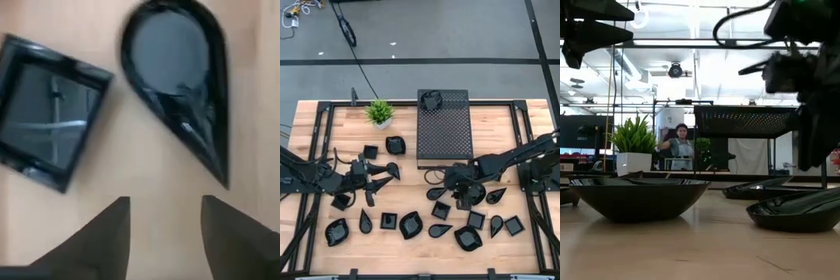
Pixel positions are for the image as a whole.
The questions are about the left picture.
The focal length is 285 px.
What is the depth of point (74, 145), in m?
0.141
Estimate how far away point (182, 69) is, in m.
0.131
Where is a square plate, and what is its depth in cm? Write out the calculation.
Pixel: (38, 110)
Opposite edges: (13, 168), (60, 53)
Size in the image = sqrt((60 - 13)**2 + (168 - 53)**2) = 124 px
Real size ~ 6.2 cm
Distance = focal length * real size / size in the image = 285 * 6.2 / 124 = 14.2 cm
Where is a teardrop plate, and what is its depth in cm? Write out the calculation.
Pixel: (179, 79)
Opposite edges: (139, 96), (226, 92)
Size in the image = sqrt((226 - 139)**2 + (96 - 92)**2) = 87 px
Real size ~ 4.0 cm
Distance = focal length * real size / size in the image = 285 * 4.0 / 87 = 13.1 cm
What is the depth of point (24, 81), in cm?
15.1
